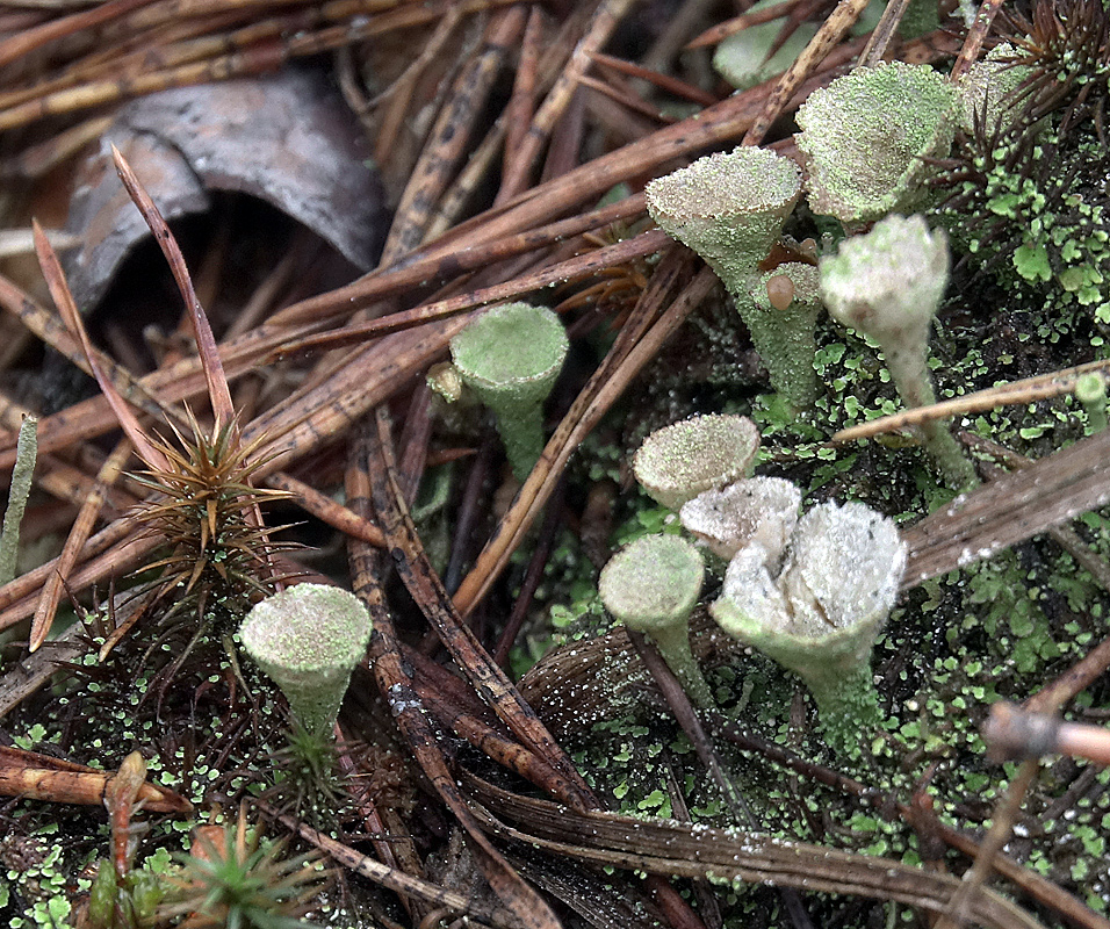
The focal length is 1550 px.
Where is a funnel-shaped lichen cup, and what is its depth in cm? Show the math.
Position in the image: (899, 312)
Edges: (876, 224), (954, 487)
Size in pixels = √((954 − 876)² + (487 − 224)²) = 274 px
Real size ≈ 1.3 cm
Distance = focal length × real size / size in pixels = 1550 × 1.3 / 274 = 7.4 cm
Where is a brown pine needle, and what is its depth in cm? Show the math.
Position in the image: (186, 294)
Edges: (114, 145), (237, 436)
Size in pixels = √((237 − 114)² + (436 − 145)²) = 316 px
Real size ≈ 1.9 cm
Distance = focal length × real size / size in pixels = 1550 × 1.9 / 316 = 9.3 cm
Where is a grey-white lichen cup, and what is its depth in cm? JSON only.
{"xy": [309, 647], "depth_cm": 7.6}
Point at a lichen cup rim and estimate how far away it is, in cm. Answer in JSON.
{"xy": [726, 186], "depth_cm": 8.4}
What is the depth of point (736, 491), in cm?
7.7
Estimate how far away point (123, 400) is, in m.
0.10
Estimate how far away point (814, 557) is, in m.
0.08
